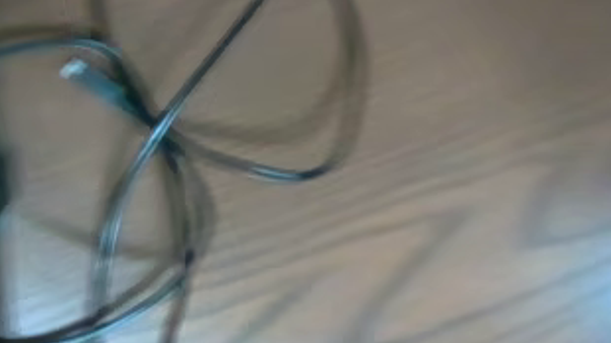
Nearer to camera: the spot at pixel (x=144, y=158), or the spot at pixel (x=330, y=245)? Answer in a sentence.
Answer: Between the spot at pixel (x=330, y=245) and the spot at pixel (x=144, y=158), the nearer to the camera turns out to be the spot at pixel (x=144, y=158).
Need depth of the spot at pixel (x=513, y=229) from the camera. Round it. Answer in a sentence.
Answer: Along the camera's viewing axis, the spot at pixel (x=513, y=229) is 42 cm out.
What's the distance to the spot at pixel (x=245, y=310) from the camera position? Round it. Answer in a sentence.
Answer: Along the camera's viewing axis, the spot at pixel (x=245, y=310) is 33 cm out.
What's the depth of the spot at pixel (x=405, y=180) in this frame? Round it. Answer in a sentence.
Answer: Looking through the camera, the spot at pixel (x=405, y=180) is about 38 cm away.
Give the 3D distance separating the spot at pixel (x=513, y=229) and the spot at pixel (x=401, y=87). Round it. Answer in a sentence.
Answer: As the crow flies, the spot at pixel (x=513, y=229) to the spot at pixel (x=401, y=87) is 12 cm.
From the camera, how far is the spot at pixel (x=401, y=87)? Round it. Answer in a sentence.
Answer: The camera's distance to the spot at pixel (x=401, y=87) comes out to 38 cm.
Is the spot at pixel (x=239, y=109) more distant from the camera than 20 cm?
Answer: yep
